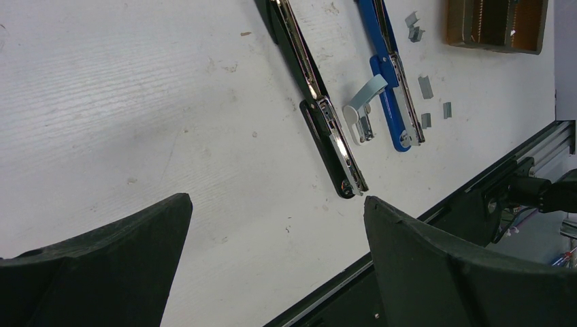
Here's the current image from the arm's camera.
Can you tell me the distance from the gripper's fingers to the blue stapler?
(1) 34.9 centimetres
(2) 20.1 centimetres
1
